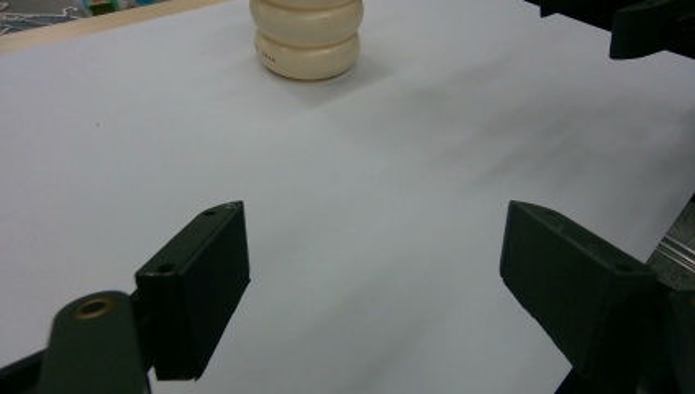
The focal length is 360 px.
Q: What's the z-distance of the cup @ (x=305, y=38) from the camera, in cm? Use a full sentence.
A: Along the camera's viewing axis, the cup @ (x=305, y=38) is 30.3 centimeters out.
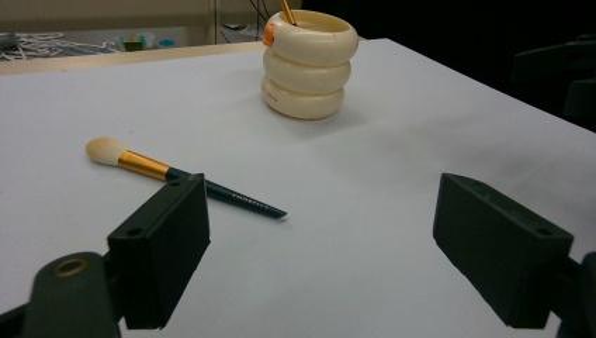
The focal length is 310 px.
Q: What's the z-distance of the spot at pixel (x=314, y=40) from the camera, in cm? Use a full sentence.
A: Along the camera's viewing axis, the spot at pixel (x=314, y=40) is 29.9 centimeters out.
